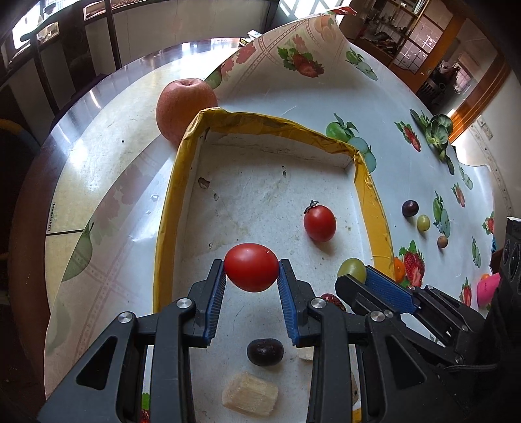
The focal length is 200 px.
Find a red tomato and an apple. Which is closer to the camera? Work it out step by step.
Red tomato: pixel (251, 272), depth ~ 10.5 cm
Apple: pixel (185, 107), depth ~ 16.6 cm
Depths: 10.5 < 16.6
Closer: red tomato
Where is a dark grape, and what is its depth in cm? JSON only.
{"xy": [264, 352], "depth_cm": 11.7}
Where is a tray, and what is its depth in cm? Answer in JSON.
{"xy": [169, 202], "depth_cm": 12.1}
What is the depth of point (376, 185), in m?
0.241
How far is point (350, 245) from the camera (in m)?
0.192
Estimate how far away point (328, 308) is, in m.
0.072
